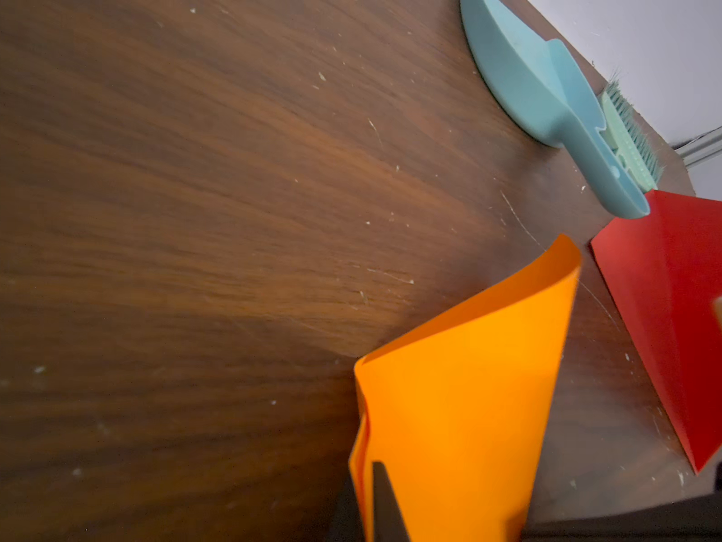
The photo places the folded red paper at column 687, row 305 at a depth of 26.8 cm.
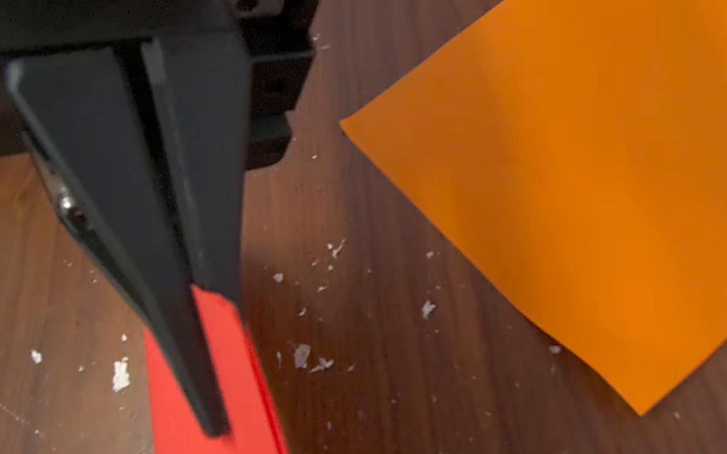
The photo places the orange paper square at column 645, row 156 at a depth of 24.7 cm.
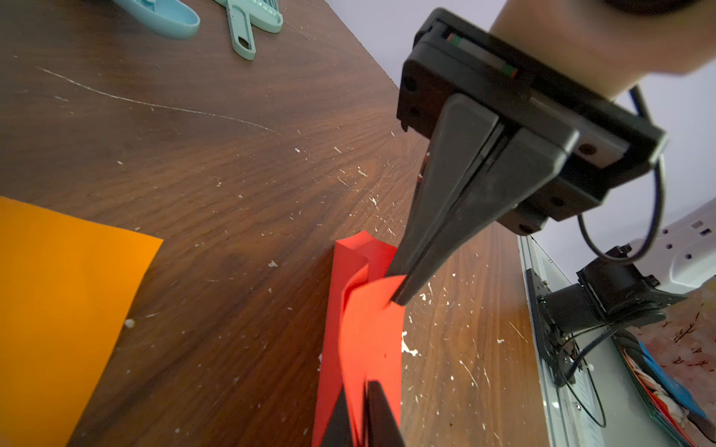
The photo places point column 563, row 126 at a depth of 9.0 cm.
